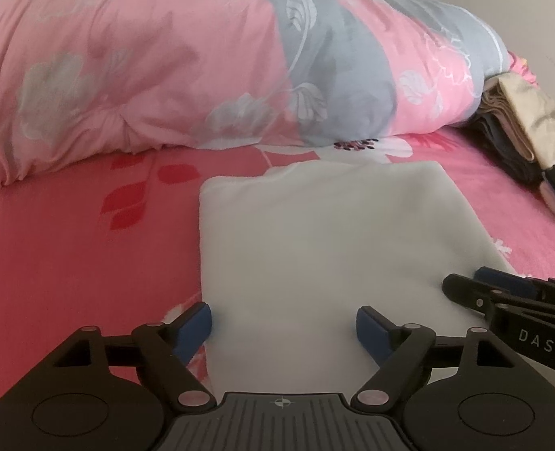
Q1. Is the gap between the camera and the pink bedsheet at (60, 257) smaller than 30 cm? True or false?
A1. true

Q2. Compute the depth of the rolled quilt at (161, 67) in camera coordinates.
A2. 25.1 cm

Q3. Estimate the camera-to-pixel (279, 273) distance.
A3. 17.5 cm

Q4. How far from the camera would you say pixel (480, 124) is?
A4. 45.6 cm

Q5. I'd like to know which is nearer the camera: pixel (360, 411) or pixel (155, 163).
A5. pixel (360, 411)

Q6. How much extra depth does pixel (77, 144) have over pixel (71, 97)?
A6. 5.5 cm

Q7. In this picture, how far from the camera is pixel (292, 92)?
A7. 31.0 cm

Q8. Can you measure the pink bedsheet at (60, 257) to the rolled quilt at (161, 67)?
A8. 19.6 cm

